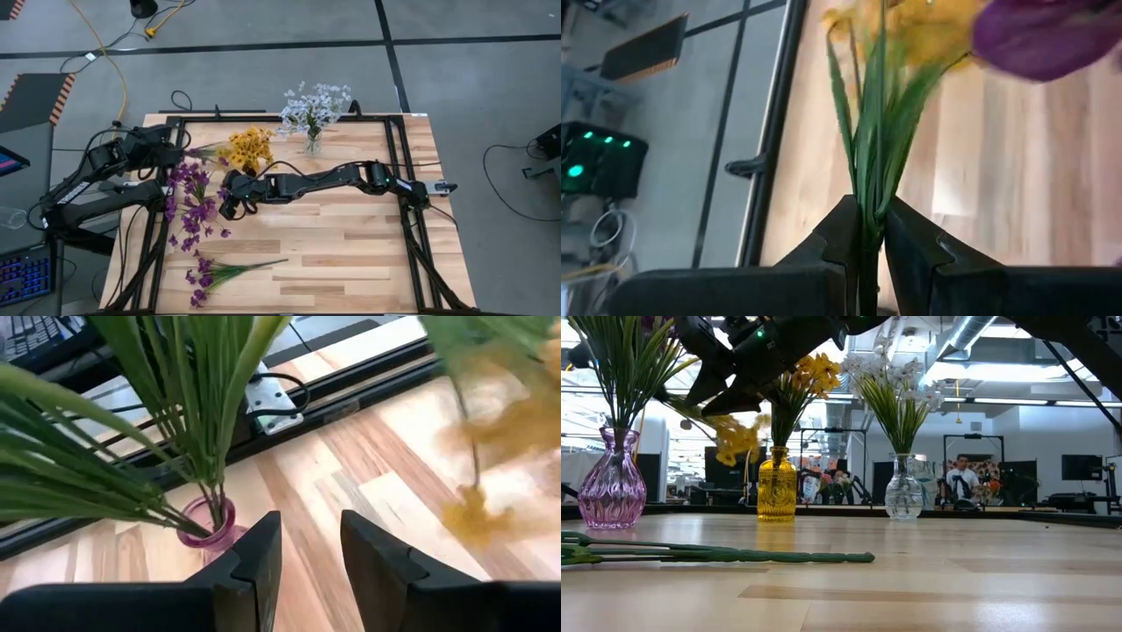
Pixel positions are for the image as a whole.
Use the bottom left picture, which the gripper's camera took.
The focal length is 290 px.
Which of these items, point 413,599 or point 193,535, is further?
point 193,535

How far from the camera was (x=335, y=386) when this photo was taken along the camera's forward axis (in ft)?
1.279

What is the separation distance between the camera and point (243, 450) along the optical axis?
0.344m

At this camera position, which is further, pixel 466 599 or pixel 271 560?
pixel 271 560

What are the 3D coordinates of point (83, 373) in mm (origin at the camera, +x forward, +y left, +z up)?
(492, 356, 180)

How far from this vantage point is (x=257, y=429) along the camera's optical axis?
34.8cm

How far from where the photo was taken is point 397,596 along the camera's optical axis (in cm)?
6.4

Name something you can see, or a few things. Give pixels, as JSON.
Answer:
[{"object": "pink glass vase", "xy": [210, 523]}]

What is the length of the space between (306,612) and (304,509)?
0.099 metres

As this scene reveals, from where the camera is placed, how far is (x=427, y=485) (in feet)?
0.929

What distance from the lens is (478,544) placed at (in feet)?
0.789

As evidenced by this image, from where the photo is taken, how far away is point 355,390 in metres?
0.372

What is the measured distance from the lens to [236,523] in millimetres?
297

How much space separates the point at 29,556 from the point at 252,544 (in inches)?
15.12

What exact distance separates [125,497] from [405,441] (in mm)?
294

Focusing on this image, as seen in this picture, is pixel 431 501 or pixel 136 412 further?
pixel 136 412

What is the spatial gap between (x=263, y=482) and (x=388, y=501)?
0.136 meters

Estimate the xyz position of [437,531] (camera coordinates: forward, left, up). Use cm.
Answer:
(25.3, -13.8, -5.1)
